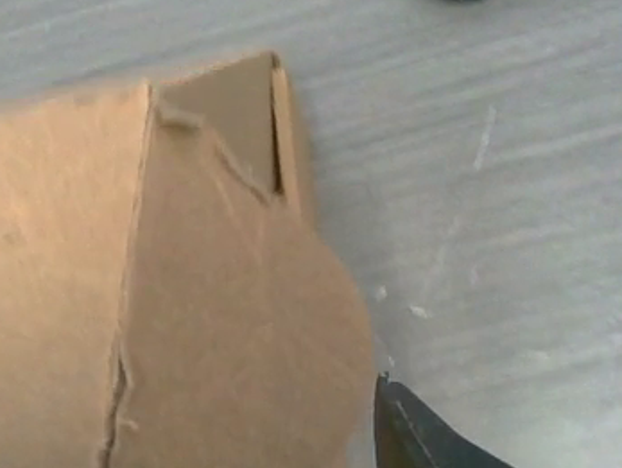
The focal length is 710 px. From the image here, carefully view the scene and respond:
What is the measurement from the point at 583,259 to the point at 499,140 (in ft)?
0.205

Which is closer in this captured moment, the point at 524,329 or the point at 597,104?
the point at 524,329

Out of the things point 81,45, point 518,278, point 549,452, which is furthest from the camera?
point 81,45

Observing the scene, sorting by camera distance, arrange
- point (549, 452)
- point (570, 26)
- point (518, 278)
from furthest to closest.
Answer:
point (570, 26), point (518, 278), point (549, 452)

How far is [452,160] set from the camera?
31.3 centimetres

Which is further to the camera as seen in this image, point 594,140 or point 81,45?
point 81,45

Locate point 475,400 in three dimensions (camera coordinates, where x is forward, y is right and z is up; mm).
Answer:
(283, 67, -68)

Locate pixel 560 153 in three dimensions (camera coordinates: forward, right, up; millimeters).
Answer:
(308, 106, 34)

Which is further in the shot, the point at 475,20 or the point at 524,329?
the point at 475,20

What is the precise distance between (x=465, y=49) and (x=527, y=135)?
49 millimetres

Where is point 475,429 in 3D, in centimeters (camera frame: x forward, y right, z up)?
(28.0, 6.7, -7.9)

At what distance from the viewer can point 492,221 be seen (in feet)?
0.996

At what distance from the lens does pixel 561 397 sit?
0.917 feet

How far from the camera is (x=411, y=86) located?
32.5 centimetres

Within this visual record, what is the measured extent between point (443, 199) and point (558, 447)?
113 millimetres

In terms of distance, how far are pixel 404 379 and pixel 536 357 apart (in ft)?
0.179

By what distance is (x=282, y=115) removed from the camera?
284mm

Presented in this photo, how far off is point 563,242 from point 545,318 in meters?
0.033

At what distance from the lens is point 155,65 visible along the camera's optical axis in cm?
34.5

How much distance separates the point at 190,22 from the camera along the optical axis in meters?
0.349

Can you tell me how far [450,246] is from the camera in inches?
11.92

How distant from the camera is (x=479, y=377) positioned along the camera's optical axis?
286mm

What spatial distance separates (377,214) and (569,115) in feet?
0.304
